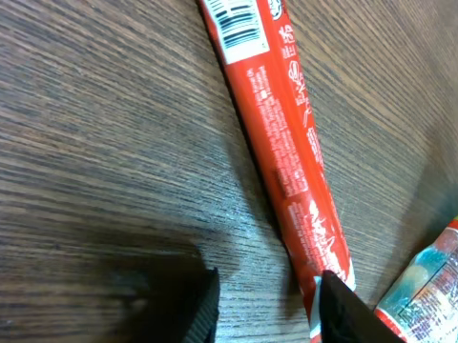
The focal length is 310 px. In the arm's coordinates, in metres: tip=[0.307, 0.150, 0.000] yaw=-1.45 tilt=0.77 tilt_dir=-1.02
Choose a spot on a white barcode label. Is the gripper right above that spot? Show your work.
White barcode label: at (235, 13)
Going straight down, the gripper lands at: (240, 268)
Gap right in the picture ≈ -0.008 m
Gap up in the picture ≈ 0.077 m
Picture right, in the arm's axes = (cos(yaw), sin(yaw)) = (cos(-1.45), sin(-1.45)) = (0.121, -0.993)
Picture up, in the arm's axes = (-sin(yaw), cos(yaw)) = (0.993, 0.121)
Move = gap right * picture right + gap up * picture up = -0.008 * (0.121, -0.993) + 0.077 * (0.993, 0.121) = (0.075, 0.017) m
Goal = tip + move = (0.307, 0.150) + (0.075, 0.017) = (0.382, 0.167) m
Length of the move = sqrt(0.075^2 + 0.017^2) = 0.077 m
Lined up (within 0.02 m)? 0.077 >= 0.02, so no
